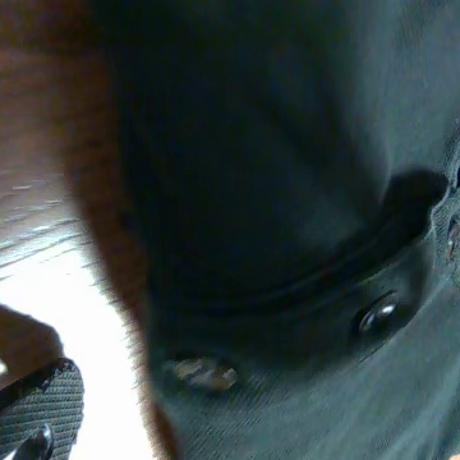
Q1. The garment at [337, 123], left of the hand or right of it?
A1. Right

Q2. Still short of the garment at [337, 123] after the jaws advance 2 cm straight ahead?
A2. No

